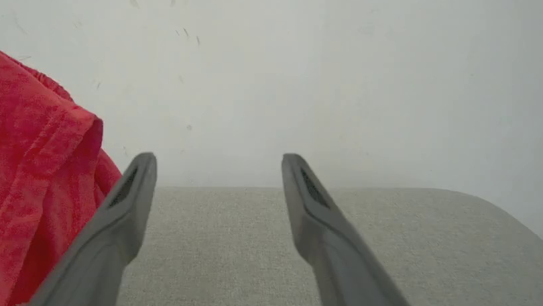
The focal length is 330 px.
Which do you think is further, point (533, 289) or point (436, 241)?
point (436, 241)

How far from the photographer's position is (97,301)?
63 millimetres

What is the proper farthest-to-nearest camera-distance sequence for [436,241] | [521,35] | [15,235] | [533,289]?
[521,35]
[436,241]
[533,289]
[15,235]

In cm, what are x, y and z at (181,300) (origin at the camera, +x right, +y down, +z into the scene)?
(-7.5, 12.4, 27.1)

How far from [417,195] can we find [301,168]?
410 mm

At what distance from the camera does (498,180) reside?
2.053 ft

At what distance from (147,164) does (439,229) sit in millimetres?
373

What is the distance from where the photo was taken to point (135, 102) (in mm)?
543

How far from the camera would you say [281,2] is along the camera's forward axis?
1.617ft

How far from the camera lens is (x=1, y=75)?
13.8 centimetres

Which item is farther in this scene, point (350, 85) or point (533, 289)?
point (350, 85)

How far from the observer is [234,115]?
0.559 metres

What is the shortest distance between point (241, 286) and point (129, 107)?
389 millimetres

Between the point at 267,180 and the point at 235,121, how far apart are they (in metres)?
0.128

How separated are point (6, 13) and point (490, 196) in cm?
88.3

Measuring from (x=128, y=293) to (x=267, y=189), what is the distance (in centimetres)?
24.2

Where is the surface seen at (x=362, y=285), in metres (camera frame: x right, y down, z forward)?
(0.018, 0.027, 0.070)

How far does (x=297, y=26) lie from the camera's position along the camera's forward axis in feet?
1.665

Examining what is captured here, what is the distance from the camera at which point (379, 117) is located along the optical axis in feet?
1.872

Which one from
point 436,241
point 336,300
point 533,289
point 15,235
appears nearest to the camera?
point 336,300

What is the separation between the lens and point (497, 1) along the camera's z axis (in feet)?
1.671

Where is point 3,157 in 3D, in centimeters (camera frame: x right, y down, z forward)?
(-11.8, 0.2, 13.0)

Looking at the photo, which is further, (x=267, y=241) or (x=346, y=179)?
(x=346, y=179)
